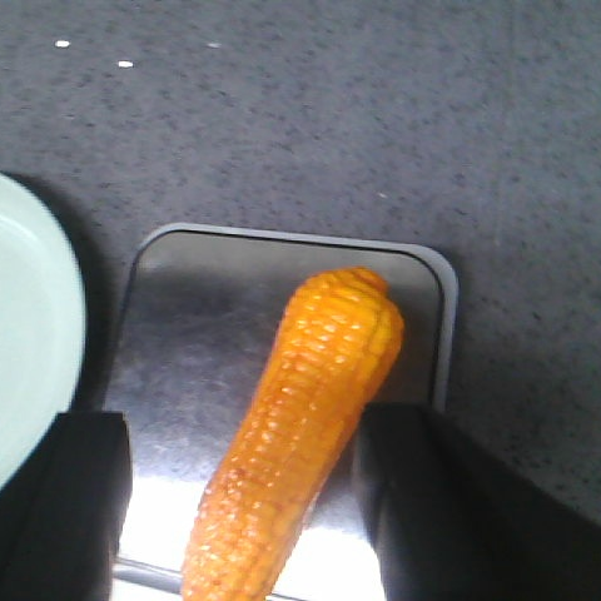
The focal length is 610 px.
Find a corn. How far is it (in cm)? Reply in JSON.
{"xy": [297, 420], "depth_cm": 21.2}
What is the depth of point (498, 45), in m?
0.315
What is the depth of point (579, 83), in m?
0.302
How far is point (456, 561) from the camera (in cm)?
7.9
